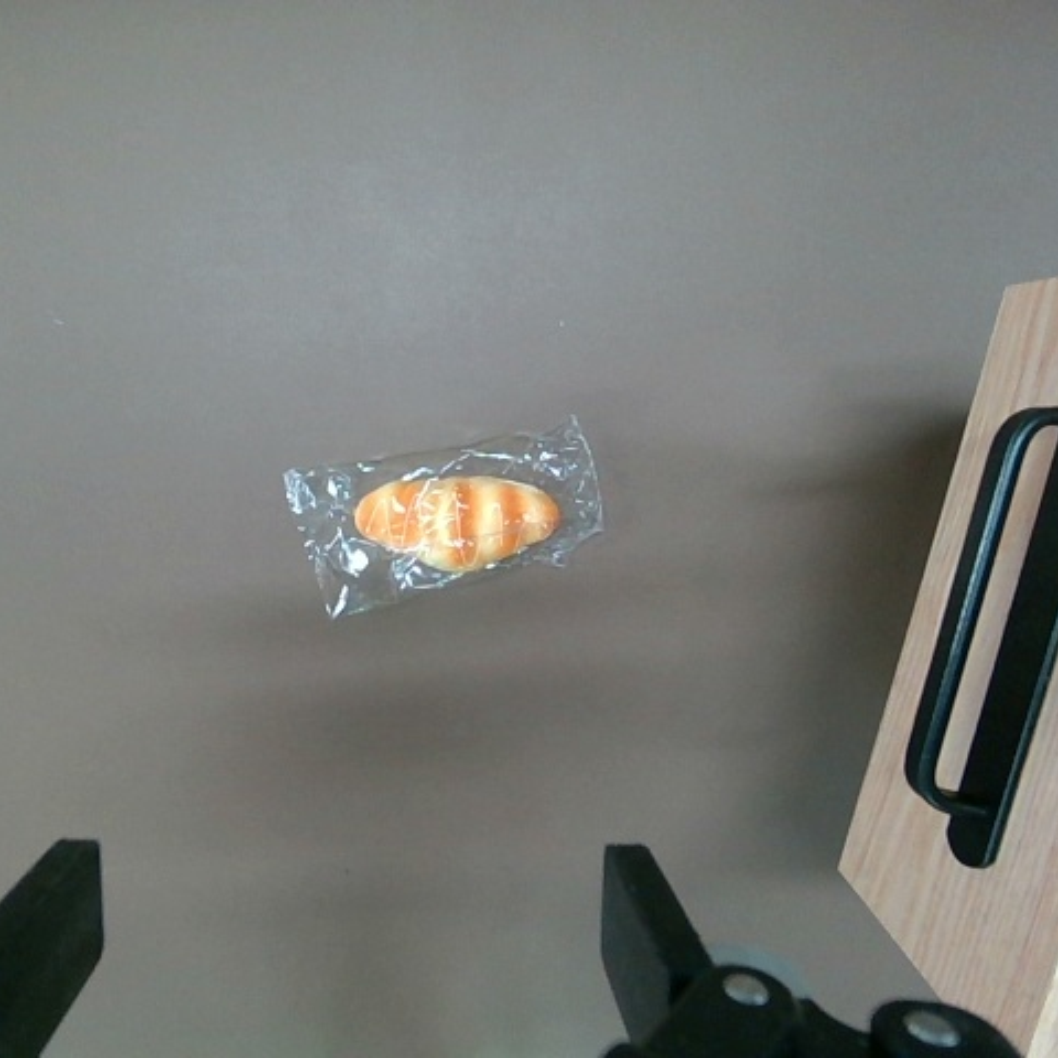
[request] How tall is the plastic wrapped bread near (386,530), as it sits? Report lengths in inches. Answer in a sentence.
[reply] It stands 0.8 inches high.
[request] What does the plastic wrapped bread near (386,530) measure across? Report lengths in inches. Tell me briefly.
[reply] Something like 3.4 inches.
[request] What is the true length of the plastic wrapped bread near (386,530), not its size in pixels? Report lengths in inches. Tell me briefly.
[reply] Maybe 7.9 inches.
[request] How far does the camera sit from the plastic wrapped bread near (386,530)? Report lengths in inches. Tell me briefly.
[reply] Maybe 22.3 inches.
